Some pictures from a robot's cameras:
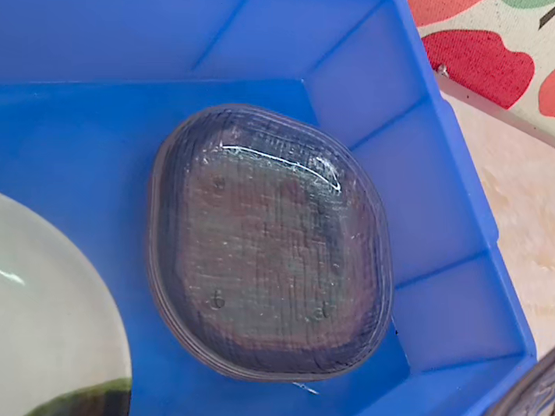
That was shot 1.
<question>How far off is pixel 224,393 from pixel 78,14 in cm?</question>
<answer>17.7 cm</answer>
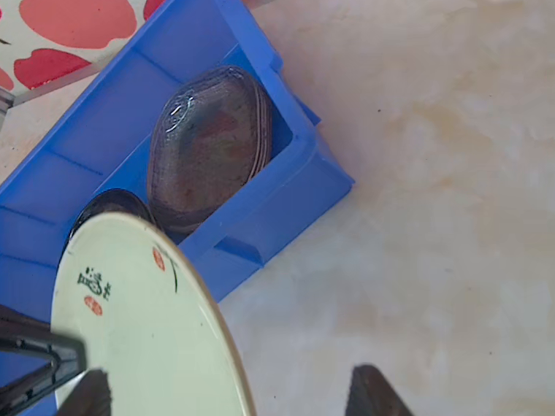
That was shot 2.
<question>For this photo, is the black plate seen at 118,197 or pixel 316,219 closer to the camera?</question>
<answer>Pixel 316,219</answer>
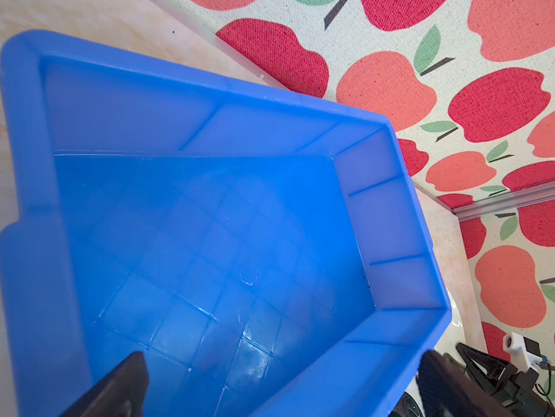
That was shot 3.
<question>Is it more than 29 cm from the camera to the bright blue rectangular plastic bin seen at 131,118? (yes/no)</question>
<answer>No</answer>
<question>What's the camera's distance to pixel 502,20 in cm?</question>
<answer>34.2 cm</answer>
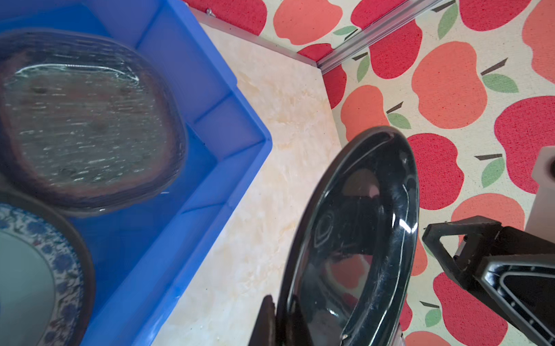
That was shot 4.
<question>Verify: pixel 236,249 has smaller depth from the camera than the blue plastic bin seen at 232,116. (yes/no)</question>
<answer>No</answer>
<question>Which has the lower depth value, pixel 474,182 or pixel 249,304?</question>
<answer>Pixel 249,304</answer>
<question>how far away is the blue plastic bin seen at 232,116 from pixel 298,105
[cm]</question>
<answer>29.7 cm</answer>
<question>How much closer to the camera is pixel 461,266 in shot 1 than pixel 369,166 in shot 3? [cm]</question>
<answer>6.2 cm</answer>
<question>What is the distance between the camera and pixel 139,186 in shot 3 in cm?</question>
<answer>21.9 cm</answer>
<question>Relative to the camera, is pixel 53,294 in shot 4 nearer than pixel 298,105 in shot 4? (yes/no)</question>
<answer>Yes</answer>
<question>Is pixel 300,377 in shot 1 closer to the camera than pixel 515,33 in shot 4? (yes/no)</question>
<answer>Yes</answer>
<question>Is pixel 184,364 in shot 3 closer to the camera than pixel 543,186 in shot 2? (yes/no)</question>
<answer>Yes</answer>
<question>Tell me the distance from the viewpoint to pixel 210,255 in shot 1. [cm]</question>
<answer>28.4 cm</answer>
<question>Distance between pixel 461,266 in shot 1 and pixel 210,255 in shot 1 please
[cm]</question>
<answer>15.0 cm</answer>
